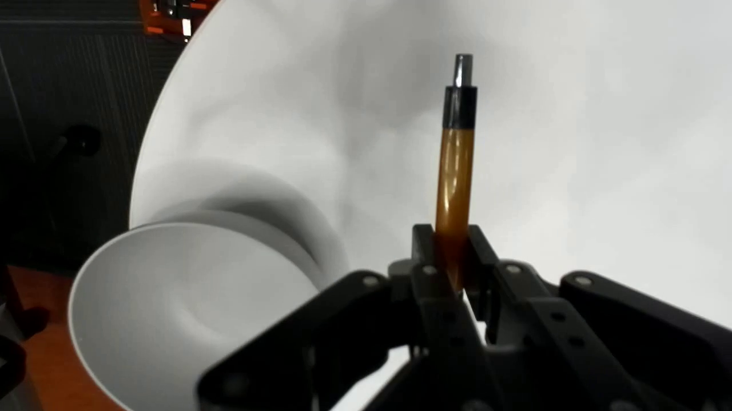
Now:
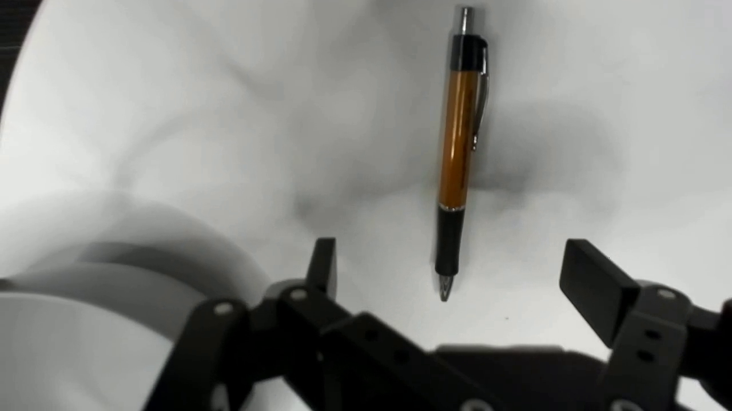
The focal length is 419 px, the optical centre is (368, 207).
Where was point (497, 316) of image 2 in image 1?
hidden
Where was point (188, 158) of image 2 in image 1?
[290, 139]
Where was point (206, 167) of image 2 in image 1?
[302, 146]
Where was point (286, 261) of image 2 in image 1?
[345, 221]
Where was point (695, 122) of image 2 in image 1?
[650, 135]
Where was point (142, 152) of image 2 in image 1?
[257, 132]
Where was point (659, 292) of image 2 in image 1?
on the gripper
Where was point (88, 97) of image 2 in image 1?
[224, 91]
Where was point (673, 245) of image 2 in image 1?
[631, 222]
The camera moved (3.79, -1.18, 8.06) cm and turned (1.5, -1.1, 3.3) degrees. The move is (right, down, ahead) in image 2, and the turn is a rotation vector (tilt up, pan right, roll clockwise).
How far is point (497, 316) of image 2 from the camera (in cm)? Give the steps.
In image 1: hidden, so can't triangulate
Estimated depth ≈ 23.2 cm
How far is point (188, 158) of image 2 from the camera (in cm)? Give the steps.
In image 1: (290, 139)
Lens distortion: small
Corrected for the turn = (290, 139) rotated by (-1.5, 1.1, -3.3) degrees = (295, 155)
Shift in x = 295 - 188 = 107 px
Pixels from centre = 295 - 368 = -73 px
Depth = (focal length * move right - pixels from centre * move ahead) / shift = (419 * 3.79 - (-73) * 8.06) / 107 = (1588.01 - (-588.38)) / 107 = 2176.39 / 107 = 20.3 cm
